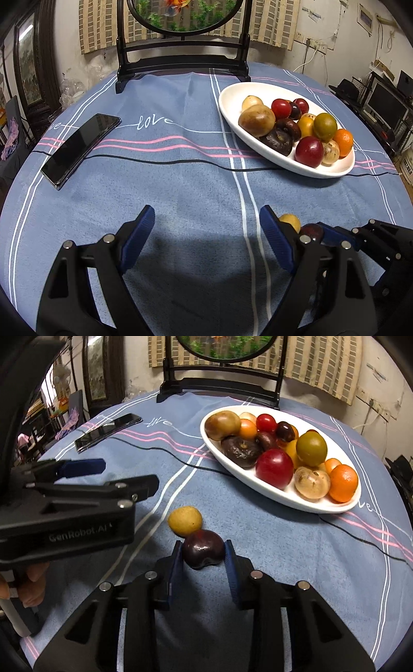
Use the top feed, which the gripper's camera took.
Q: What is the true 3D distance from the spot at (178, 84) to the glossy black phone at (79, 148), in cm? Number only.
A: 25.4
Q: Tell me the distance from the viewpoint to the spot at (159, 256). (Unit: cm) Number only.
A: 11.4
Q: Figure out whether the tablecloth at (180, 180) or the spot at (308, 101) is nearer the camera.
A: tablecloth at (180, 180)
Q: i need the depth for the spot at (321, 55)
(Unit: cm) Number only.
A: 77.3
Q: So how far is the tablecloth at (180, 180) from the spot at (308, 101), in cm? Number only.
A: 32.6
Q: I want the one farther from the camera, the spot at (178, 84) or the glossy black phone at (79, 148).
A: spot at (178, 84)
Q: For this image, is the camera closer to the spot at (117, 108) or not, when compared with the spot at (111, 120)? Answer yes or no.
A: no
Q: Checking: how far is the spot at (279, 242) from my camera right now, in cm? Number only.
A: 7.7
